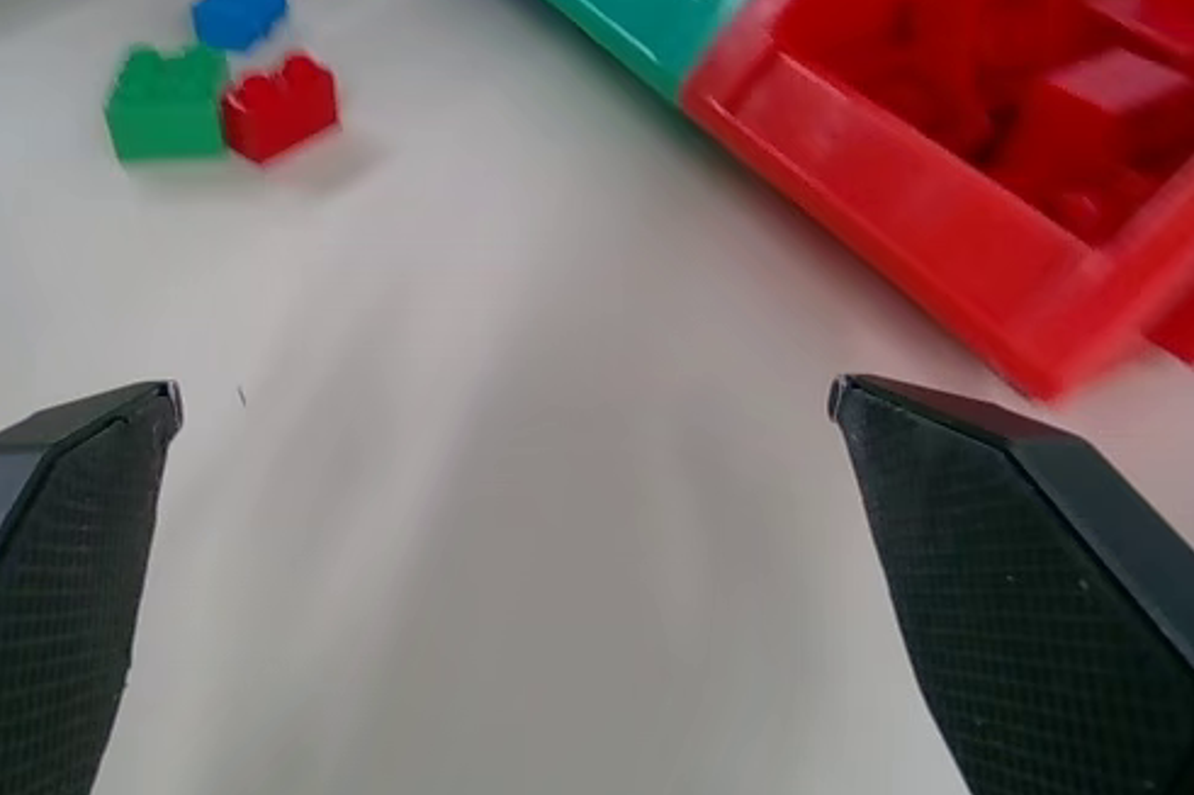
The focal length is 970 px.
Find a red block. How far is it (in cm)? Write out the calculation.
Pixel: (280, 108)
Edges: (228, 135), (332, 79)
Span in the image = sqrt((332 - 228)**2 + (135 - 79)**2) = 118 px
Real span ~ 3.5 cm
Depth = focal length * real span / span in the image = 970 * 3.5 / 118 = 28.8 cm
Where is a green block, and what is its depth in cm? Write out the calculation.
Pixel: (164, 108)
Edges: (108, 103), (217, 103)
Span in the image = 217 - 108 = 109 px
Real span ~ 3.1 cm
Depth = focal length * real span / span in the image = 970 * 3.1 / 109 = 27.6 cm
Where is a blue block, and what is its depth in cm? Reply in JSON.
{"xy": [244, 6], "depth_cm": 32.0}
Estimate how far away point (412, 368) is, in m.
0.22
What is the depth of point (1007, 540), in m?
0.07
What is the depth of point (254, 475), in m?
0.20
